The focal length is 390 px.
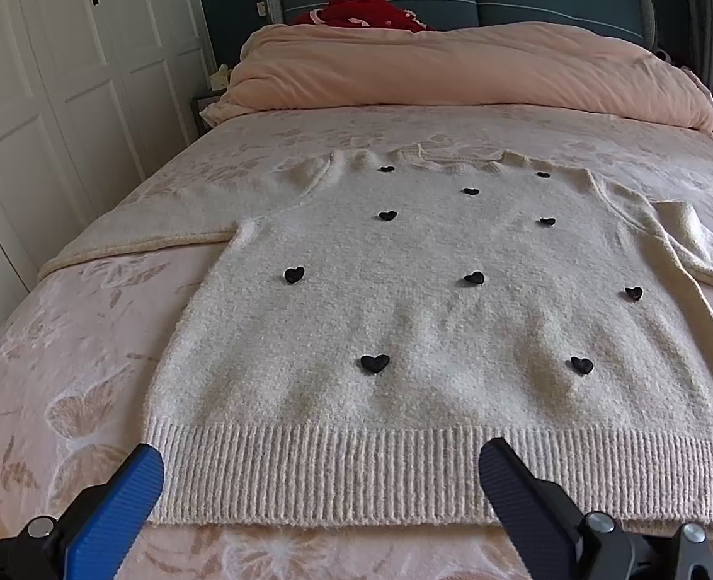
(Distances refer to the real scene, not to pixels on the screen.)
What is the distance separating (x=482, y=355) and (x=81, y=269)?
47.9 centimetres

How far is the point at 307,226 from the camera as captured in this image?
1.370 ft

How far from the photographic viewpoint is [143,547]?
0.166m

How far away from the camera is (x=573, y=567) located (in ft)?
0.176

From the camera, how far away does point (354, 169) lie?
0.537m

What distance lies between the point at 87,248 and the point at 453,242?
1.538 ft

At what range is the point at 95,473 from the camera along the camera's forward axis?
0.199m

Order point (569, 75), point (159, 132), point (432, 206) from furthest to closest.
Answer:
1. point (159, 132)
2. point (569, 75)
3. point (432, 206)

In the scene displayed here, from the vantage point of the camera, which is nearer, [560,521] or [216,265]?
[560,521]

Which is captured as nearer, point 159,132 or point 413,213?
point 413,213

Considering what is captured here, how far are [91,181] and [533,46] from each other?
4.915 feet

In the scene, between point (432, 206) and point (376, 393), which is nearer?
point (376, 393)

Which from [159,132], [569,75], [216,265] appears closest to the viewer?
[216,265]

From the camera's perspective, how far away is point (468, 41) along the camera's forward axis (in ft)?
2.878

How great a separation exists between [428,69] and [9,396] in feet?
3.343

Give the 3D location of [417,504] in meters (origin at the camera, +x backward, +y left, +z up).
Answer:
(-0.183, -0.035, -0.113)

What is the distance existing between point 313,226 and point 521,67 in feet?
2.770

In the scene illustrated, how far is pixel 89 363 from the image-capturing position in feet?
0.931

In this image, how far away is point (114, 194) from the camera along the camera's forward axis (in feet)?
3.919

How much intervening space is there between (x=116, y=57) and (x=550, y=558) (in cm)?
166.2

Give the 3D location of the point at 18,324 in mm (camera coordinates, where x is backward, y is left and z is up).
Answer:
(-336, 408, -29)

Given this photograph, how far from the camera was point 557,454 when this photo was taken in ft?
0.632

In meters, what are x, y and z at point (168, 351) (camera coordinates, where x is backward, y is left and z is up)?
(-0.276, 0.147, -0.046)
